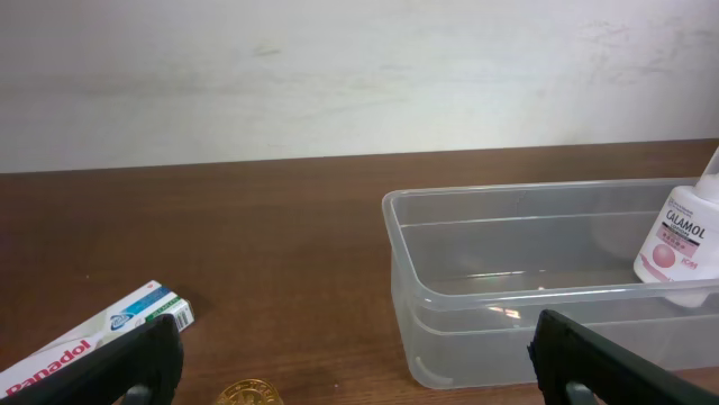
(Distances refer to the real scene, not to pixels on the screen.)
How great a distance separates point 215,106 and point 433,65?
346 millimetres

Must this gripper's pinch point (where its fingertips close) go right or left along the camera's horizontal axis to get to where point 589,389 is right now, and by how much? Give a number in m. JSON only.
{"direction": "right", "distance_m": 0.048}

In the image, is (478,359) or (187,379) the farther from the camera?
(187,379)

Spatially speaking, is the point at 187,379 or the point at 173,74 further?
the point at 173,74

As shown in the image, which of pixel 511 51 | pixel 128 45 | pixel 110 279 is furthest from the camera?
pixel 511 51

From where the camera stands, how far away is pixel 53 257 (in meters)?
0.390

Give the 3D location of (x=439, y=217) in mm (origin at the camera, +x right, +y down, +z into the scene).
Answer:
(69, 12, 318)

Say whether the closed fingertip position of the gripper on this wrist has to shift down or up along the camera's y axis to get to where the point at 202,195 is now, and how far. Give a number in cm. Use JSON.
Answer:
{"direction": "up", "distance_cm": 4.5}

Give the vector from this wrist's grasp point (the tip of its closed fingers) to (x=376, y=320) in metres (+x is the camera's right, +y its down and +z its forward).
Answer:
(0.015, 0.068, 0.222)

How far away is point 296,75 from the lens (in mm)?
555

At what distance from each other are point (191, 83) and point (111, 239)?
253mm

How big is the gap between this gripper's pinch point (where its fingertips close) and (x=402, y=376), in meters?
0.202

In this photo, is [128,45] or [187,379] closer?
[187,379]

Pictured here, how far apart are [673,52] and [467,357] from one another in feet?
2.308

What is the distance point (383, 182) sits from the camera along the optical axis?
0.541m

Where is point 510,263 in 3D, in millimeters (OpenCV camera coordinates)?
(146, 59, 356)

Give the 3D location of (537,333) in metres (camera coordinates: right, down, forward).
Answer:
(0.046, 0.034, 0.095)

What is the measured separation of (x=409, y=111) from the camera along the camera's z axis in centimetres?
60.6

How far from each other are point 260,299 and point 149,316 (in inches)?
3.54

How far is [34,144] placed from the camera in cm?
55.0

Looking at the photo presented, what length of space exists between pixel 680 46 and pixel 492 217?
1.932 feet

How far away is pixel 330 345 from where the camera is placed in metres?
0.294

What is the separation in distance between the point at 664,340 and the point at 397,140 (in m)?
0.455

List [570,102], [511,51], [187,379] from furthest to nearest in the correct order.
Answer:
[570,102] > [511,51] > [187,379]

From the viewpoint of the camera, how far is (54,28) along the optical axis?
0.484m

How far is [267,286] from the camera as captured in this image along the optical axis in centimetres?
35.4

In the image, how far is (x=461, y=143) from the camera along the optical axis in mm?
646
